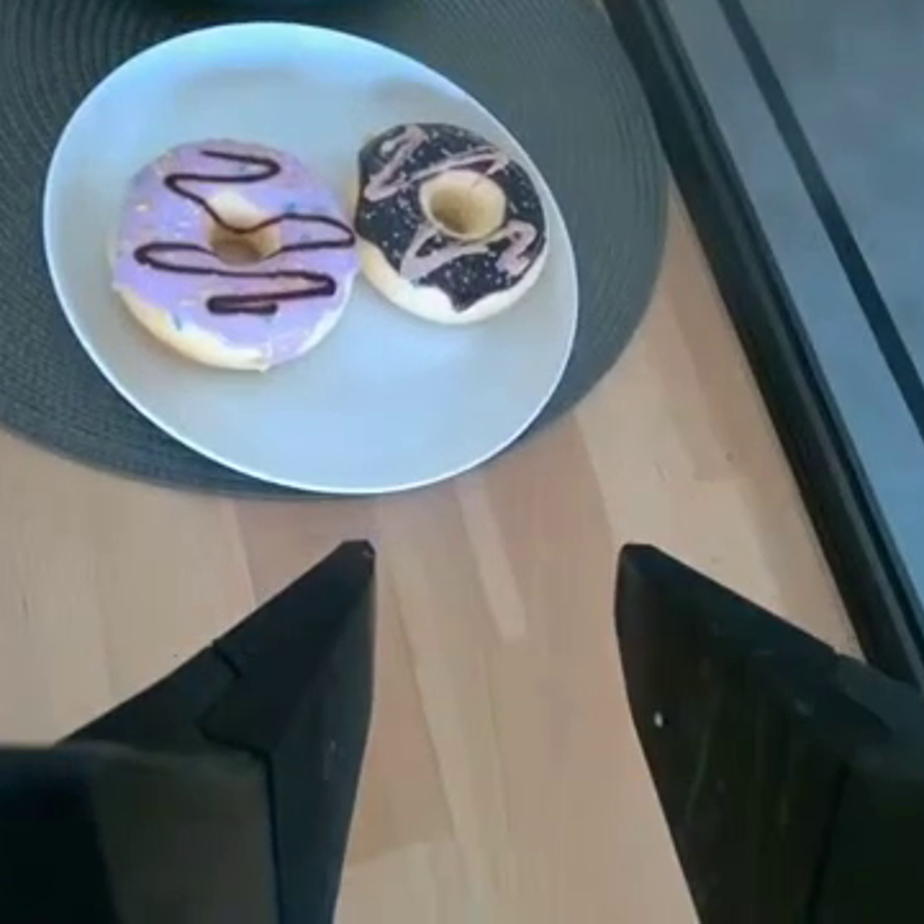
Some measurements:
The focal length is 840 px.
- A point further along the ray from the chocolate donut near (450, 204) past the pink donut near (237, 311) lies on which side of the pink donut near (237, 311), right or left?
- left
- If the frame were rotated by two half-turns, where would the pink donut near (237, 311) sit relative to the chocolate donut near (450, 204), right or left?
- left
